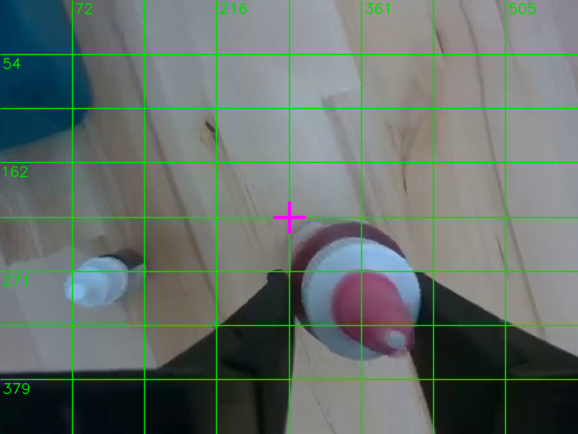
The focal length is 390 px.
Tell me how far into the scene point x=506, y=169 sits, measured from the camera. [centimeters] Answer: I'd say 19.1 centimeters.
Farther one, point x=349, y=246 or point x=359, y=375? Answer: Point x=359, y=375.
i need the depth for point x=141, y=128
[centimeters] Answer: It's roughly 17.8 centimeters from the lens.
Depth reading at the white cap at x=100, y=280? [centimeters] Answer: Depth: 13.7 centimeters.
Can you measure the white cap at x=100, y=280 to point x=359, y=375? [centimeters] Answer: It's about 12.3 centimeters.
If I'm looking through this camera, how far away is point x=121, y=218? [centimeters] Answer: About 17.8 centimeters from the camera.
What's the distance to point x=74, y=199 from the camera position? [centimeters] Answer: That's 17.6 centimeters.
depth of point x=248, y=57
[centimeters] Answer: Its depth is about 18.1 centimeters.
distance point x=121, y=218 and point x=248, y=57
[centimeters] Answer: Straight line: 9.3 centimeters.
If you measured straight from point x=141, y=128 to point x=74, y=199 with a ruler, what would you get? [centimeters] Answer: Somewhere around 4.3 centimeters.
